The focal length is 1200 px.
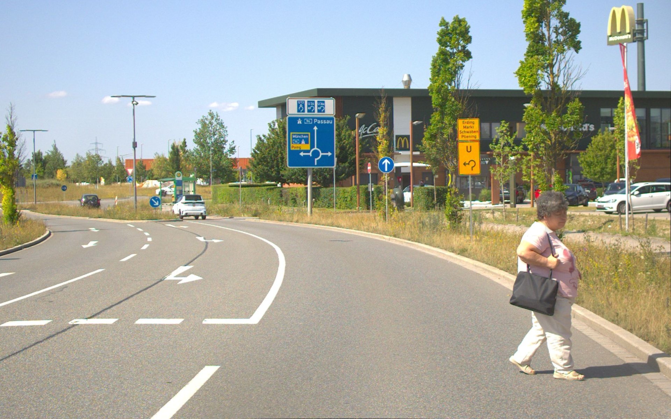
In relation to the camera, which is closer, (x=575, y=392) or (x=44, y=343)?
(x=575, y=392)

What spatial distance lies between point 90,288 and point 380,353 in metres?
8.49

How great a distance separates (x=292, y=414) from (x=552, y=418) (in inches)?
69.3

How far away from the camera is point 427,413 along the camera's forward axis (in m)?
8.17

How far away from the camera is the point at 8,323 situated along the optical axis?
1369cm

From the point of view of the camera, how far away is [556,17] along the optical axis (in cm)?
2354

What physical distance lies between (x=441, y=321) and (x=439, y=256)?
1367cm

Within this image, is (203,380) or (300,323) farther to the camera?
(300,323)

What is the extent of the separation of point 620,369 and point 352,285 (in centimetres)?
902

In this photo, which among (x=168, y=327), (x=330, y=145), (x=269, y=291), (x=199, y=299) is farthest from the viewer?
(x=330, y=145)

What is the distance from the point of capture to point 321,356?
10930mm

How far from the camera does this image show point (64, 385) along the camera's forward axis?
9.08 metres

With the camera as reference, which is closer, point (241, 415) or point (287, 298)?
point (241, 415)

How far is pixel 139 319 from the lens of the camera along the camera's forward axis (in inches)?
550

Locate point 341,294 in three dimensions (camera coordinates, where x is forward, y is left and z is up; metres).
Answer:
(17.26, -0.12, -1.28)

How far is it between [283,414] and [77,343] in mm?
4123

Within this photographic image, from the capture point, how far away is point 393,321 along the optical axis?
13.7 metres

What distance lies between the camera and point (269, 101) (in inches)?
2369

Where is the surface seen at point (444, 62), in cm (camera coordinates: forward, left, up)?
(3446, -321, 409)

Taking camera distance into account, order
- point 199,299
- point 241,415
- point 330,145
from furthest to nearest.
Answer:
point 330,145 > point 199,299 > point 241,415

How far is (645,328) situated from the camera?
12007mm

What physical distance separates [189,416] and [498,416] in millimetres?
2095

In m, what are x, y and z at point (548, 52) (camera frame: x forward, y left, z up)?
(23.53, -4.23, 2.98)
